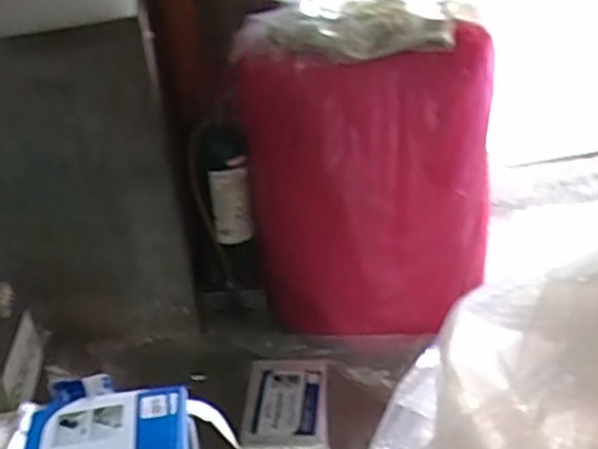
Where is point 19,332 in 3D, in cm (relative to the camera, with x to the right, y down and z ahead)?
(-54.6, 21.2, 137.9)

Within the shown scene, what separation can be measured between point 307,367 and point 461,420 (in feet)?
4.05

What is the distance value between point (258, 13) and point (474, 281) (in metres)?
0.93

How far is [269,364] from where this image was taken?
1.85 meters

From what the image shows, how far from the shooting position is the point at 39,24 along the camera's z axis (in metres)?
1.49

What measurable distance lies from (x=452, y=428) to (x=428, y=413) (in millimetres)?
146

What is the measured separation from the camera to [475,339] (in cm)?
77.2

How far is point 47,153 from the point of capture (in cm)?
170.9

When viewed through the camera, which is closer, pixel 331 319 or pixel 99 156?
pixel 99 156

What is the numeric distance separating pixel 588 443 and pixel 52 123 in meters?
1.40

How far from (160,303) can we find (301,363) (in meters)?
0.44

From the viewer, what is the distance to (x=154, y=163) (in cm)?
181.1

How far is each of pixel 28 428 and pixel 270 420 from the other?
3.317 feet

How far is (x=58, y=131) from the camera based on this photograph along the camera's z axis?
1681mm

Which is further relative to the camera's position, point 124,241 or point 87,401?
point 124,241

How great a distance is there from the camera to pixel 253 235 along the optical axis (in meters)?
1.98

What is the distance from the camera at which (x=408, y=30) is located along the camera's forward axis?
1556 mm

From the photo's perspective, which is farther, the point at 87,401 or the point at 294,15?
the point at 294,15

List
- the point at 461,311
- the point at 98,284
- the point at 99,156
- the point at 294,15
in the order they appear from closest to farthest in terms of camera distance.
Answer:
the point at 461,311 → the point at 294,15 → the point at 99,156 → the point at 98,284

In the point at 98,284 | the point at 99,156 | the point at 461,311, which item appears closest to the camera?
the point at 461,311

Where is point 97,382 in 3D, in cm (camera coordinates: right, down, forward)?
(-22.3, 17.4, 78.5)

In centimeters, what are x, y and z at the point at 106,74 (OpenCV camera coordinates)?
(-43.9, -34.3, 160.7)

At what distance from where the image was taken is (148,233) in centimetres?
191.4
